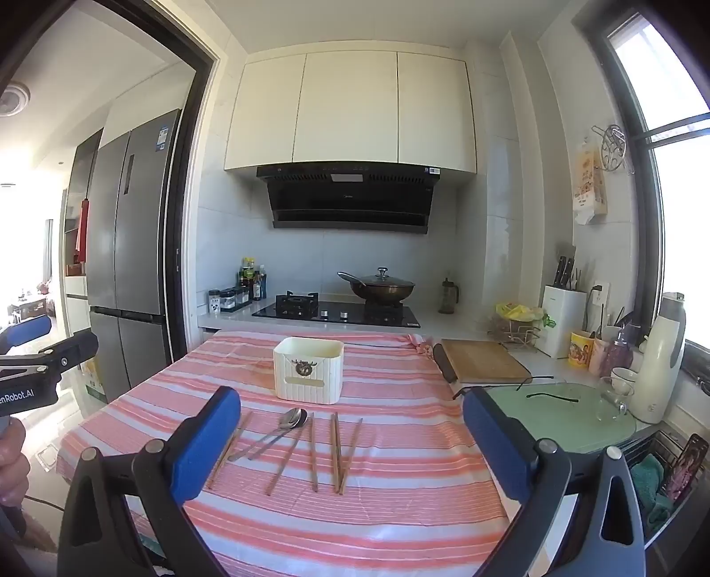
From the viewpoint of this photo, point column 530, row 308 is 0.846 m away.
Along the camera's viewing axis, point column 468, row 278 is 1.256 m out.
By my estimate, point column 369, row 528 is 0.286 m from the camera.
Of the two, point column 538, row 234 and point column 294, row 241, the farther is point column 294, row 241.
For point column 337, row 515 versus point column 399, row 482, the deeper object is point column 399, row 482.
